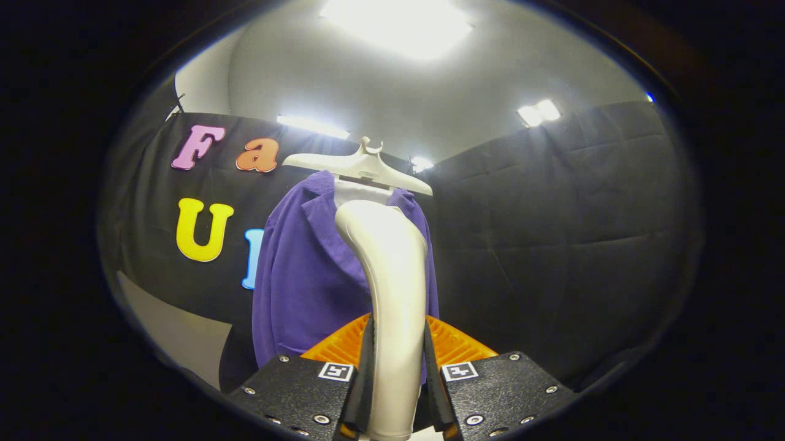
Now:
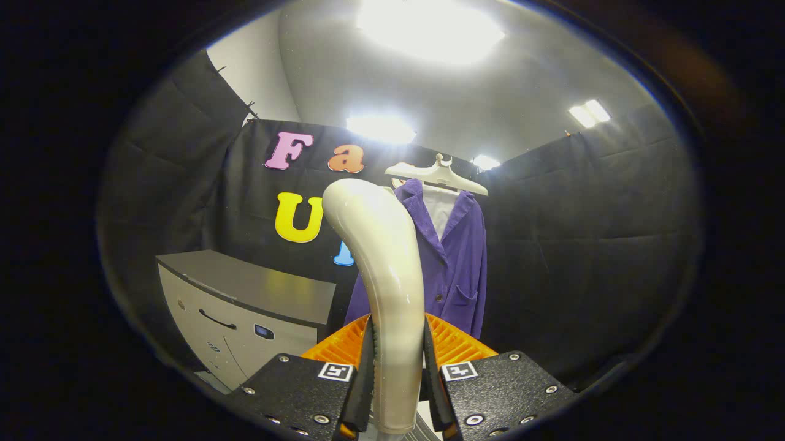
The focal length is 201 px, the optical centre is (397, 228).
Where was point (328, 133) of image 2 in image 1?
[244, 125]
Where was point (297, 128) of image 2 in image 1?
[212, 121]
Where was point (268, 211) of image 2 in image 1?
[169, 221]
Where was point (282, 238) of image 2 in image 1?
[184, 256]
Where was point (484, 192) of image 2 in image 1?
[427, 191]
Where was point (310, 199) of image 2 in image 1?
[212, 207]
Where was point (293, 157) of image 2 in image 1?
[200, 154]
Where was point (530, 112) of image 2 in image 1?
[474, 110]
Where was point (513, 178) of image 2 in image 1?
[457, 176]
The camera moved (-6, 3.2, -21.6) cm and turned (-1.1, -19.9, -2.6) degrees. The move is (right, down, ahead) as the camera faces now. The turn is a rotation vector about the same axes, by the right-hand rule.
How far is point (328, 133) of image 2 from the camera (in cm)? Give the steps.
In image 1: (244, 125)
Lens distortion: too large to triangulate
Depth by eye: about 108.7 cm
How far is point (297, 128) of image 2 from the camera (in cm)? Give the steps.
In image 1: (212, 121)
Lens distortion: too large to triangulate
Depth by eye: about 101.5 cm
